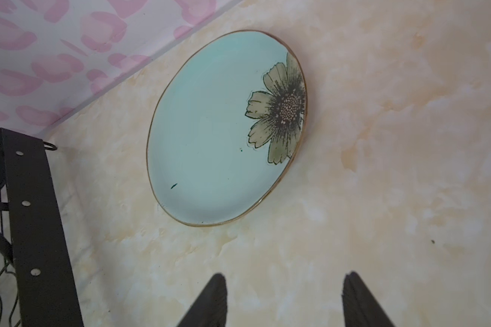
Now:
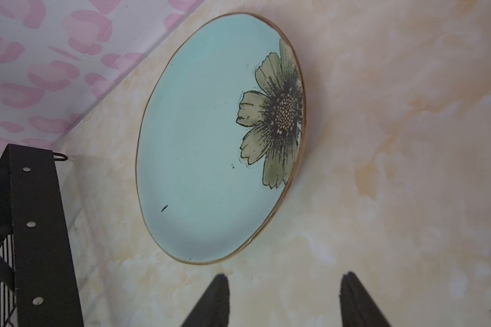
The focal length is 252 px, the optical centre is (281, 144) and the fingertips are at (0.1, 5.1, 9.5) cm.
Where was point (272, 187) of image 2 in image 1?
[277, 163]
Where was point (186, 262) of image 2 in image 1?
[197, 226]
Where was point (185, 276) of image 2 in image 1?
[189, 245]
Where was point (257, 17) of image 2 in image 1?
[269, 35]
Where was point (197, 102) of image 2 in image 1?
[207, 99]
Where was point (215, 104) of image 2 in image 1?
[224, 101]
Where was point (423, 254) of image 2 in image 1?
[389, 208]
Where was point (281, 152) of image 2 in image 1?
[284, 137]
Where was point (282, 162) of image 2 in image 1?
[285, 144]
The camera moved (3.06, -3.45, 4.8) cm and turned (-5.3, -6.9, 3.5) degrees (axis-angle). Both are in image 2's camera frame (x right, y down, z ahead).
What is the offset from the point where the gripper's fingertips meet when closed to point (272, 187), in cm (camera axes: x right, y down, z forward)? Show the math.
Match in image 1: (277, 163)
Lens distortion: small
Without the rotation = (277, 163) rotated by (5.3, 6.9, -3.5) degrees = (308, 139)
Shift in y = 139 - 187 = -48 px
Pixels from centre = 139 - 144 = -5 px
Depth = (focal length · move down - pixels from centre · move ahead) / shift = (252 · (-3.45) - (-5) · 4.8) / (-48) = (-869.4 - (-24)) / (-48) = -845.4 / (-48) = 17.6 cm
Right of the camera ≈ -0.6 cm
Down from the camera ≈ 2.8 cm
Offset = (right, down, depth) - fingertips = (-0.6, 2.8, 17.6) - (0.1, 5.1, 9.5) = (-0.7, -2.3, 8.1) cm
Between the fingers? no
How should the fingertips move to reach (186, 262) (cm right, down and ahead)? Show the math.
Match in image 1: (197, 226)
Lens distortion: small
Without the rotation = (197, 226) rotated by (5.3, 6.9, -3.5) degrees = (235, 203)
Shift in y = 203 - 262 = -59 px
Pixels from centre = 203 - 144 = 59 px
Depth = (focal length · move down - pixels from centre · move ahead) / shift = (252 · (-3.45) - 59 · 4.8) / (-59) = (-869.4 - 283.2) / (-59) = -1152.6 / (-59) = 19.5 cm
Right of the camera ≈ -7.3 cm
Down from the camera ≈ 8.5 cm
Offset = (right, down, depth) - fingertips = (-7.3, 8.5, 19.5) - (0.1, 5.1, 9.5) = (-7.4, 3.4, 10.0) cm
Between the fingers? no
